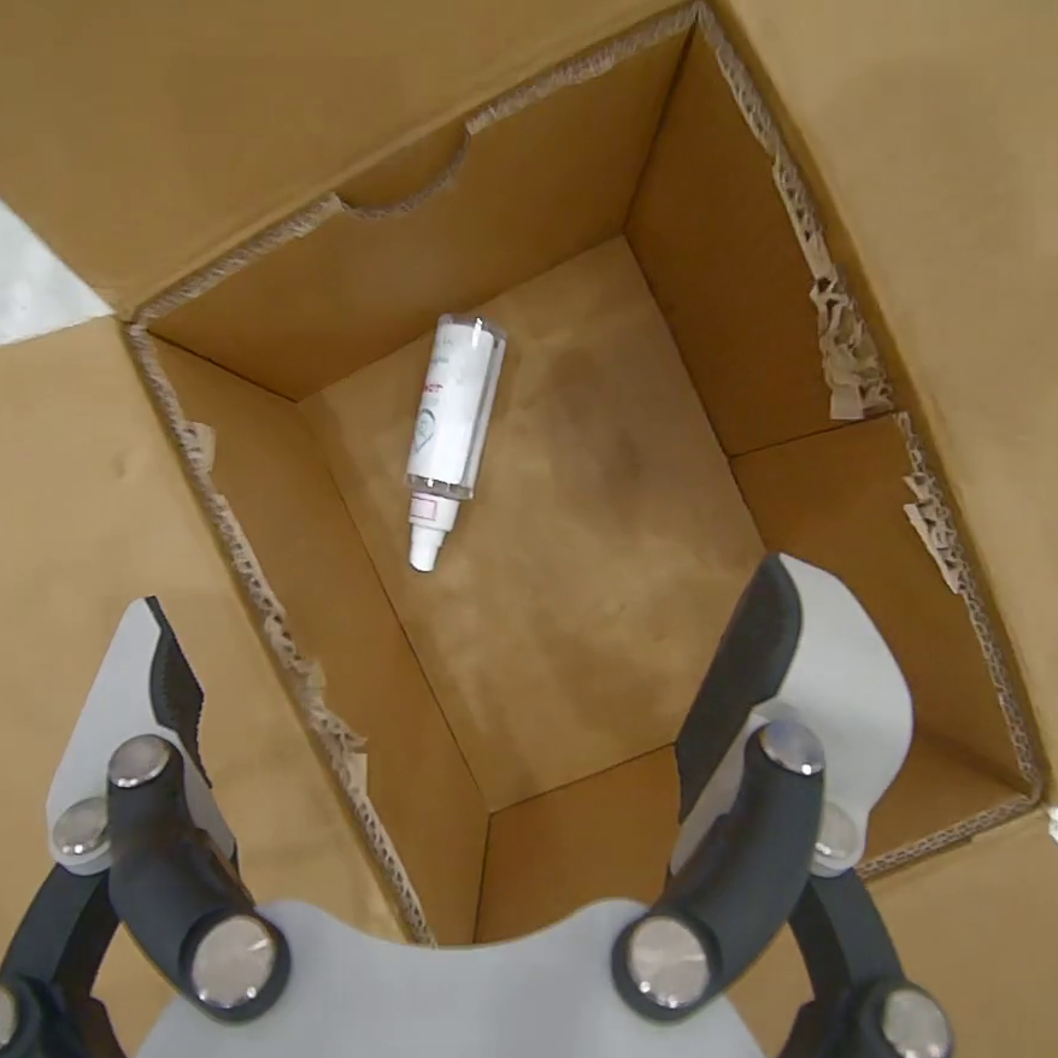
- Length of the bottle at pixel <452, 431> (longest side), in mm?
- 148 millimeters
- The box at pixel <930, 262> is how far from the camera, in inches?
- 6.4 inches
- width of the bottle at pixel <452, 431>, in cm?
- 3.9 centimeters
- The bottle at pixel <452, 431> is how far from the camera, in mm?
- 322 millimeters
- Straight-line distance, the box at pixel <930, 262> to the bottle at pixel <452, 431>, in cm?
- 21.9 centimeters
